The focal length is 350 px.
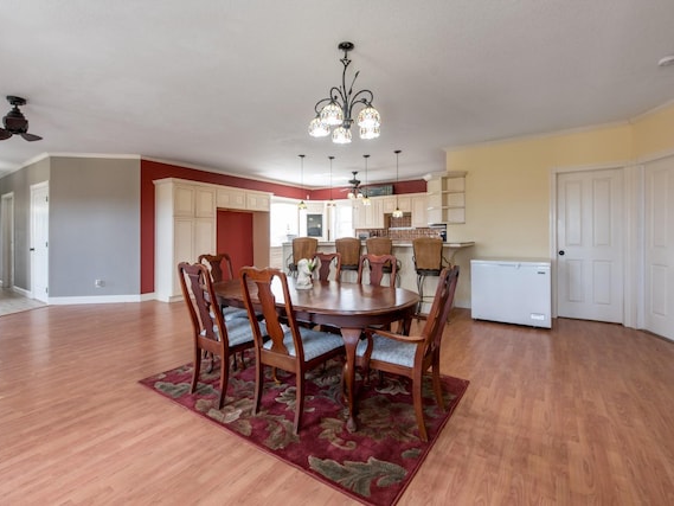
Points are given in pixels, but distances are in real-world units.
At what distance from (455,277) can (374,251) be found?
254 centimetres

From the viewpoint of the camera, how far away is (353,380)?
201 centimetres

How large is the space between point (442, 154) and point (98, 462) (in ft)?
18.7

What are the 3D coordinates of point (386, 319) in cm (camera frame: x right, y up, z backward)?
(29, -39, -203)

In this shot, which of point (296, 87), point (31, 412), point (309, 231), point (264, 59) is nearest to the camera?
point (31, 412)

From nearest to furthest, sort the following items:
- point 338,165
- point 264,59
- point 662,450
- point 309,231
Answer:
point 662,450 → point 264,59 → point 338,165 → point 309,231

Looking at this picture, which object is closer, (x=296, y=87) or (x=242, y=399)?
(x=242, y=399)

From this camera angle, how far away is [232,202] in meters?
6.79

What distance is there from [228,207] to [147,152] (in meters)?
1.69

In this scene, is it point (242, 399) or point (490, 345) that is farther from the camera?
point (490, 345)

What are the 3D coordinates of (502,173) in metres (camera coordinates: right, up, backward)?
(2.31, 1.11, -4.87)

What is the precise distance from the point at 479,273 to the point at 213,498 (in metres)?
3.83

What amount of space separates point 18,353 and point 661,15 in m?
5.66

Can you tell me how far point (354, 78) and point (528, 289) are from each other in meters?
3.04

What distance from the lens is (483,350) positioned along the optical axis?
3.34 metres

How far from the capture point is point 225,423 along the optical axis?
80.7 inches

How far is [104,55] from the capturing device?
2546 mm

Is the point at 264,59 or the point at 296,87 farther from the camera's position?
the point at 296,87

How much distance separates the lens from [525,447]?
182 cm

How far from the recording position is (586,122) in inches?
163

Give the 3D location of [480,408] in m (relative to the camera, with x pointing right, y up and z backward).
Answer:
(0.92, -0.99, -2.23)

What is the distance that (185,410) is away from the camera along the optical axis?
2205 millimetres

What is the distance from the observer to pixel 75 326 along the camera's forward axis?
4223mm
